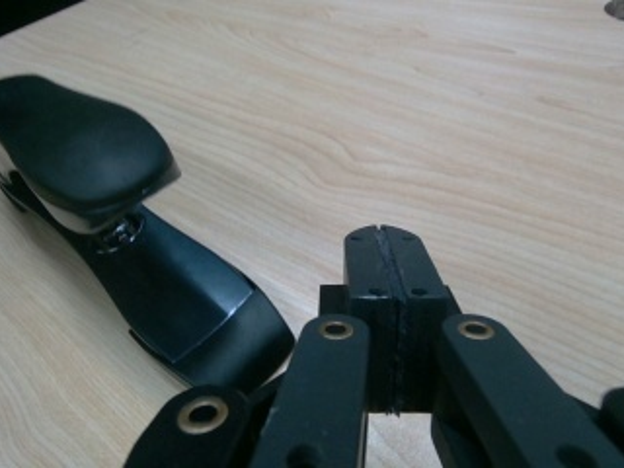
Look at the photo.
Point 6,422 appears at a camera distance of 176 mm.
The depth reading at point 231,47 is 375 mm.
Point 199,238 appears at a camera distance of 227 mm.
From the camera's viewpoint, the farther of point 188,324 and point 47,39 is point 47,39.
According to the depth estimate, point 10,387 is 187 mm from the camera.
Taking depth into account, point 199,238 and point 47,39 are 365 mm apart.
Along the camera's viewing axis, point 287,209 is 231 mm out.
